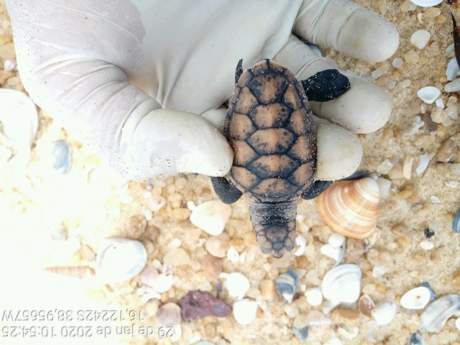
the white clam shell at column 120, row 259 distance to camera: 8 in
